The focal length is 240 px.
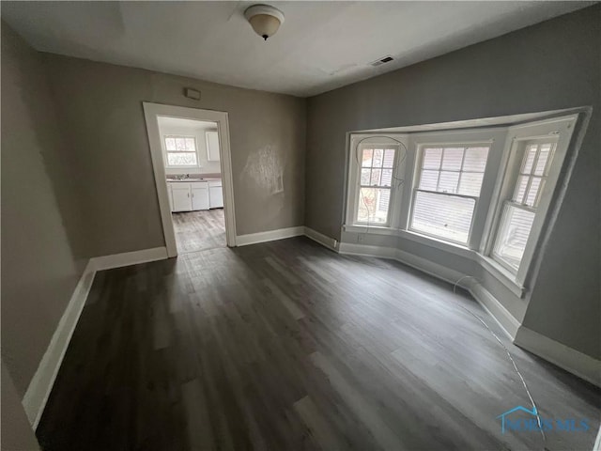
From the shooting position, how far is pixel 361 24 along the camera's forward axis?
71.5 inches

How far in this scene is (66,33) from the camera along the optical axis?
2014 mm

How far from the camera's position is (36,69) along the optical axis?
219 cm

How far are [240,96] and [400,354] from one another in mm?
3812

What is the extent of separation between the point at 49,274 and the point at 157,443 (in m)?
1.52

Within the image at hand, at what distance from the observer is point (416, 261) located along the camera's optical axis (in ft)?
10.7

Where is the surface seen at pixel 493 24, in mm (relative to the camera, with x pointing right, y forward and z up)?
(1458, 1786, 1515)

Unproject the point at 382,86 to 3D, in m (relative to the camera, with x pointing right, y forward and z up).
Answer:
(1.02, 2.93, 1.72)

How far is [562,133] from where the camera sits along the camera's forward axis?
1.73m

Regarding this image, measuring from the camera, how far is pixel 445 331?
2100 millimetres

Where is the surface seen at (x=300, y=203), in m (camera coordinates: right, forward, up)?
(0.01, 4.59, 0.43)

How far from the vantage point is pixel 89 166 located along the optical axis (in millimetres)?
2816

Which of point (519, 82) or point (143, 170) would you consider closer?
point (519, 82)

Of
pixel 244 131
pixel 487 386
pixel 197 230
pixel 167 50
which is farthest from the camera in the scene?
pixel 197 230

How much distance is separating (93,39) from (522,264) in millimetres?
4243

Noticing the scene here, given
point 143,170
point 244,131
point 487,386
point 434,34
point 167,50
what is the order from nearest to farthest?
point 487,386
point 434,34
point 167,50
point 143,170
point 244,131

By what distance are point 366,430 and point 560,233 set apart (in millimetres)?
1908

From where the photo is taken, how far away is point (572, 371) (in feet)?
5.64

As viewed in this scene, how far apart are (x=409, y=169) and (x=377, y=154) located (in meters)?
0.50

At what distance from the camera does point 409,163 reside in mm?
3189

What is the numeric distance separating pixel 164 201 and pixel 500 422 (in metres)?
3.92

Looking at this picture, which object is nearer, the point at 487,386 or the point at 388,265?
the point at 487,386

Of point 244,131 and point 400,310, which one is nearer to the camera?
point 400,310
